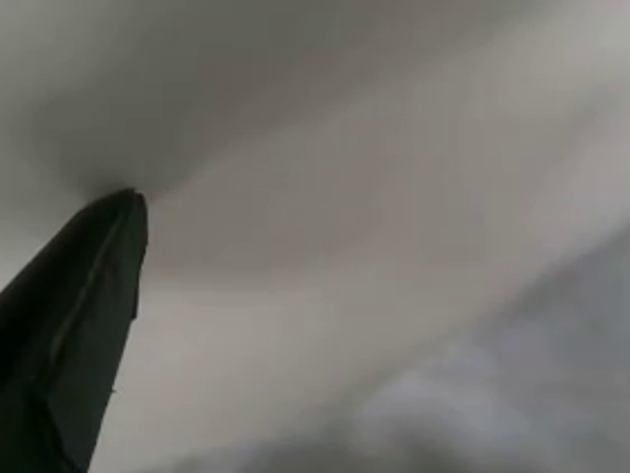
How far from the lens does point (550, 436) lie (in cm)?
64.6

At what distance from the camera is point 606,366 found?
632 mm

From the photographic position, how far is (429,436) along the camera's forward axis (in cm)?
69.5

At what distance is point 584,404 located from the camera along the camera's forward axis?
0.64m

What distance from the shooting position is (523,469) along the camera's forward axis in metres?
0.66

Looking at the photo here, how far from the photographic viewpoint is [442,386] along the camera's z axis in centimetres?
69.3

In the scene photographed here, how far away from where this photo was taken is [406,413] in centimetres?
70.6

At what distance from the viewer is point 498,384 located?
67.0 cm

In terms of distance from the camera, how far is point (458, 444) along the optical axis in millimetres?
682
